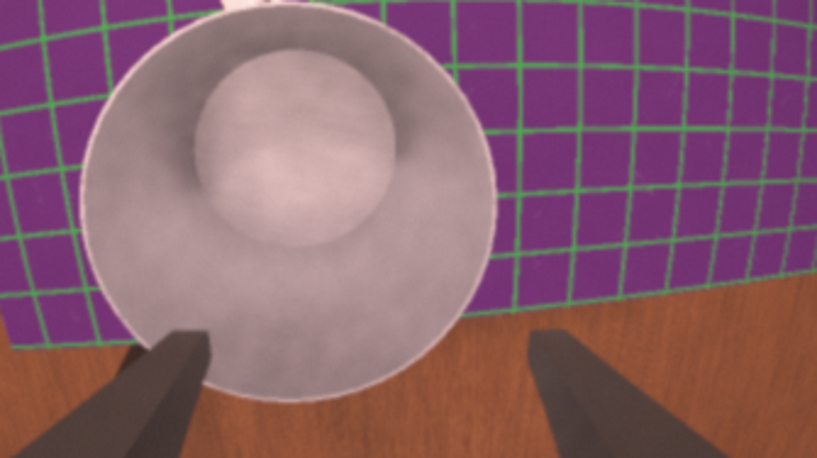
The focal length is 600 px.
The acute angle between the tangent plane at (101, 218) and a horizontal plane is 86 deg.
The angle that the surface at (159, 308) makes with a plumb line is 5 deg.
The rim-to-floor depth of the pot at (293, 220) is 12.9 centimetres.
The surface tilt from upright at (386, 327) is 6 deg.
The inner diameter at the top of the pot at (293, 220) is 15.0 centimetres.
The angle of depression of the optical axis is 69 deg.
